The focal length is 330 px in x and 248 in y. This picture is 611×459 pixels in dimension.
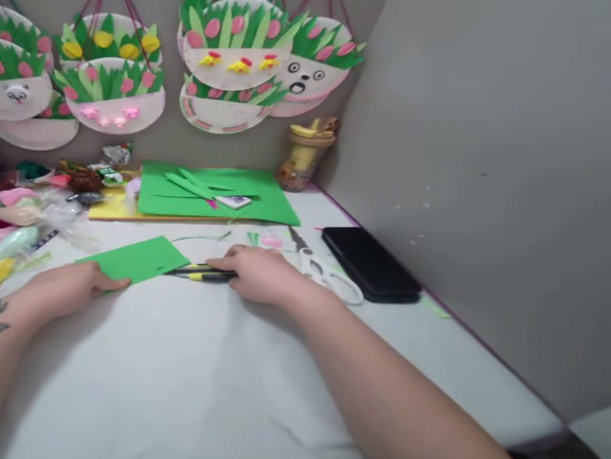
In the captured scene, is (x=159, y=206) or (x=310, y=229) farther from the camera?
(x=310, y=229)

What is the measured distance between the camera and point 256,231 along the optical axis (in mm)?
596

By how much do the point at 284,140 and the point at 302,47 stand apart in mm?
233

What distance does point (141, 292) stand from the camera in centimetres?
41.7

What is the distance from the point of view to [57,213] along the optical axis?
1.362ft

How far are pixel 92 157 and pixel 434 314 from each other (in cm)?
65.6

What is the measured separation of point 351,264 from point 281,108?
380mm

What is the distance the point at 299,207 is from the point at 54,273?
1.622 ft

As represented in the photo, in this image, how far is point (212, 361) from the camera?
0.371 metres

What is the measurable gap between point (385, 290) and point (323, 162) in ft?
1.195

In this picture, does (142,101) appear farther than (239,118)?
No

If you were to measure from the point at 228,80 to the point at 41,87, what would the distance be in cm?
31.4

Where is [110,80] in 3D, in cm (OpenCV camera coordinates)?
(-30.2, -32.3, 44.3)

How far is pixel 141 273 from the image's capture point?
441 millimetres

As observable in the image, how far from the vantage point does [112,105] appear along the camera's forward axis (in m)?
0.467

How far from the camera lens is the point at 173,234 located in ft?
1.715

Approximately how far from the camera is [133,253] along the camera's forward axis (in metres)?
0.467

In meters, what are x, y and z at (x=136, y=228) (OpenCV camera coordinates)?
(-0.268, 0.007, 0.511)

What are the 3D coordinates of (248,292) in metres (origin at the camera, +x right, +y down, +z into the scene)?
(-0.065, 0.095, 0.405)

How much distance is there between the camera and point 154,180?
0.592 meters
